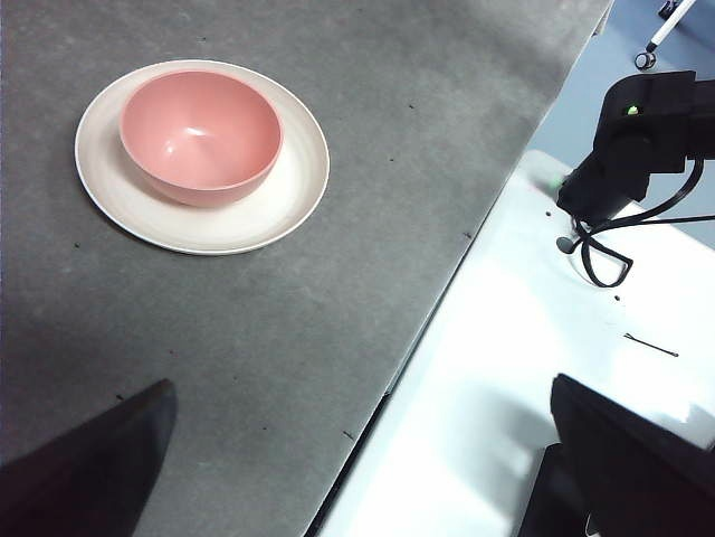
Query: Please tell me the depth of the point at [352, 348] as seen from the camera. Measure in m.
Result: ~0.398 m
Query: How far away from the viewer does the point at [375, 326] sit? Measure in m.
Result: ~0.412 m
Query: Give the 3D distance separating the point at [280, 20] and the point at [352, 348]. Measure in m.
Result: ~0.374 m
Query: what is distance of the point at [606, 214] to the camera
Measure in m.
Result: ~0.479 m
Query: Depth estimate for the point at [280, 20], please. Measure in m.
Result: ~0.552 m
Query: what is distance of the point at [310, 34] to the camera
Measure in m.
Result: ~0.553 m
Query: How far from the camera would you say the point at [409, 424] is? Measure in m.
Result: ~0.382 m
